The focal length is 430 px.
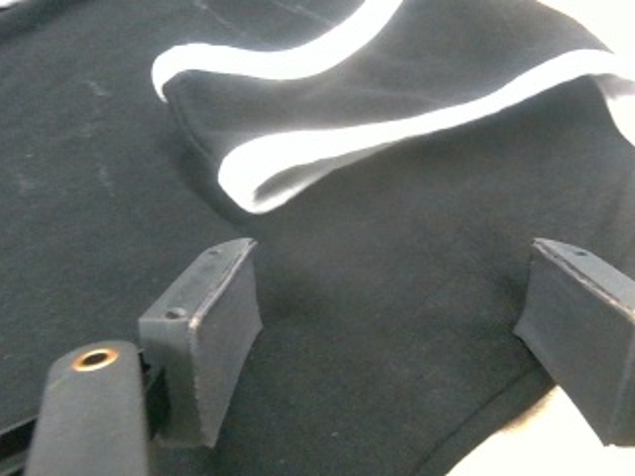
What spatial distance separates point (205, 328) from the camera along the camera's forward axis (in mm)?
70

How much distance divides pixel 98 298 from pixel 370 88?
110 mm

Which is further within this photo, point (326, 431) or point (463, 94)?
point (463, 94)

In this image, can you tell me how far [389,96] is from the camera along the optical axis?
150mm

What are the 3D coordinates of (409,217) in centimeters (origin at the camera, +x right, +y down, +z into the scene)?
(2.7, -0.6, 12.3)

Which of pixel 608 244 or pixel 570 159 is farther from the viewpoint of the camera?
pixel 570 159

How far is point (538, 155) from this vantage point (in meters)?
0.13

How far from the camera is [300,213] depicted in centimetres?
12.9

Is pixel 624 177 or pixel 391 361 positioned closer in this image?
pixel 391 361

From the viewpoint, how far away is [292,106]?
0.15 meters

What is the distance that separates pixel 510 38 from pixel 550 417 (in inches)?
5.26

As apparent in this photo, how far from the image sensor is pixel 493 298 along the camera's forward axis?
0.340 feet

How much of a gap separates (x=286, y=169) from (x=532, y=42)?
10.5cm

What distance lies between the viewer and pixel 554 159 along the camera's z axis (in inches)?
5.15

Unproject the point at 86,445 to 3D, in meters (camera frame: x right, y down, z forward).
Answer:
(-0.025, 0.023, 0.049)

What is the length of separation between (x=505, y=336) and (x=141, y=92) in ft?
0.51

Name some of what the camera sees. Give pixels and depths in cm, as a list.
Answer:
- black cloth (378, 328): 10.1 cm

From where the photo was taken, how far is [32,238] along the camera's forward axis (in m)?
0.13
